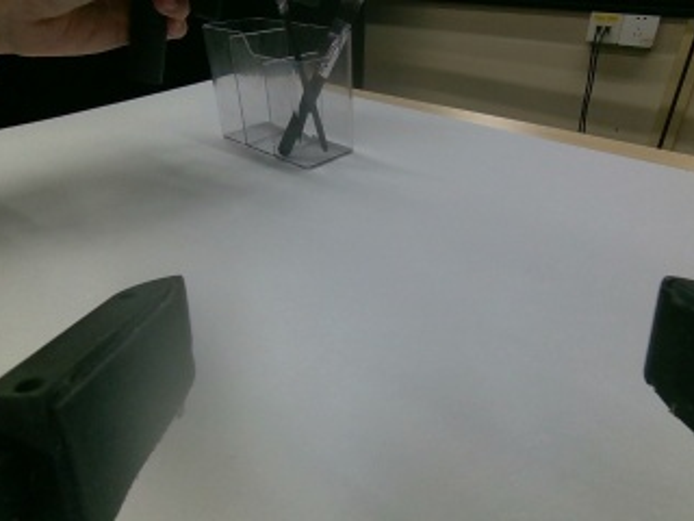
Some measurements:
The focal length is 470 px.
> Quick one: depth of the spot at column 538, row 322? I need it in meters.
0.229
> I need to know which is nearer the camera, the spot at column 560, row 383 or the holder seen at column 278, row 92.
spot at column 560, row 383
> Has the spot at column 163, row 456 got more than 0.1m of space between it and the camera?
yep
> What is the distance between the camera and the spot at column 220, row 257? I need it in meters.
0.291
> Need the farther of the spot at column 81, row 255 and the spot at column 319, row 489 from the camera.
spot at column 81, row 255
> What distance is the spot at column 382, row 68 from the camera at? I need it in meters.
1.700
